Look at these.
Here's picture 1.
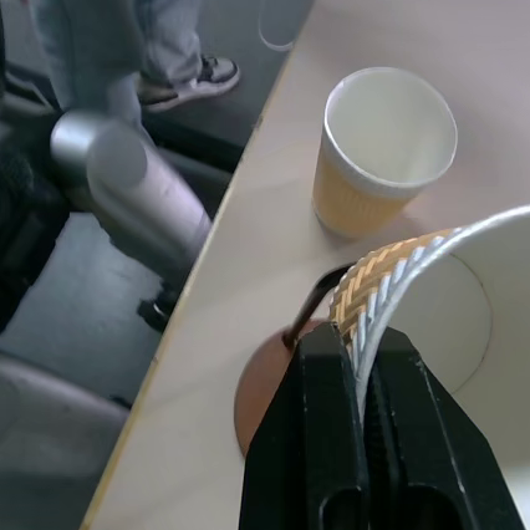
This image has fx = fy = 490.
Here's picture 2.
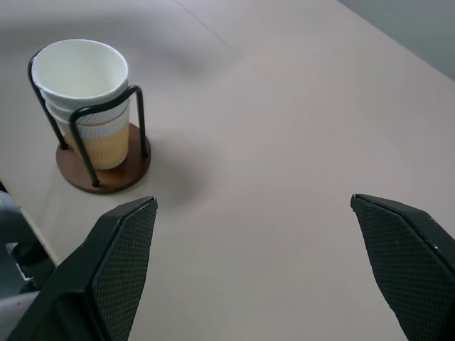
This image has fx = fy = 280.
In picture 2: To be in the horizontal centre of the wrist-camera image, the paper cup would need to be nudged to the right.
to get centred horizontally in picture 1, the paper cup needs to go left.
